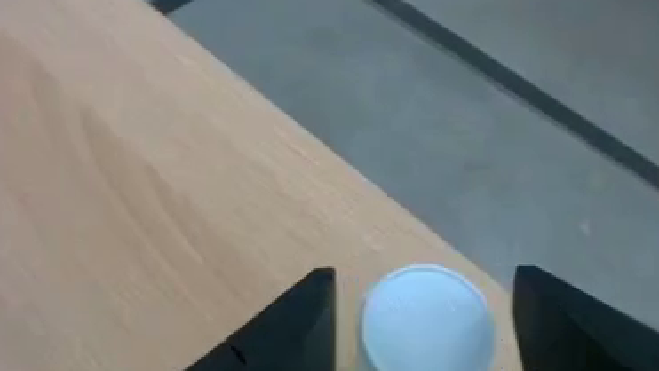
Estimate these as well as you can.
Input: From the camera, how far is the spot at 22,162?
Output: 193 mm
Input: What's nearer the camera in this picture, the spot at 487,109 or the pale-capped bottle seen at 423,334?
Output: the pale-capped bottle seen at 423,334
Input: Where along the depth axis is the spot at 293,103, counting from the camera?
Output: 1498 mm
